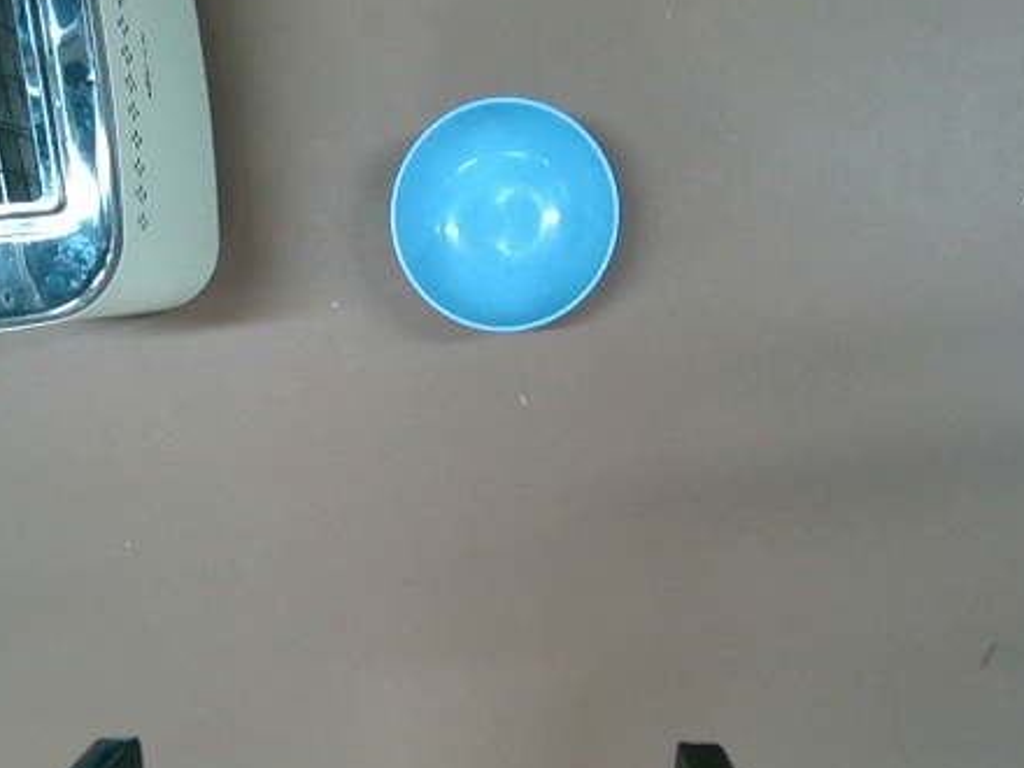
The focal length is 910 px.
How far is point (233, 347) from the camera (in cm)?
60.7
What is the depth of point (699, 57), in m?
0.556
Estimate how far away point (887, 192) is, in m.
0.566
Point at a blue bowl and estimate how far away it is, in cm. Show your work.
Location: (508, 192)
Edges: (505, 98), (505, 329)
Apparent size = 329 - 98 = 231 px
Actual size ≈ 13.4 cm
Depth = focal length * actual size / apparent size = 910 * 13.4 / 231 = 52.8 cm
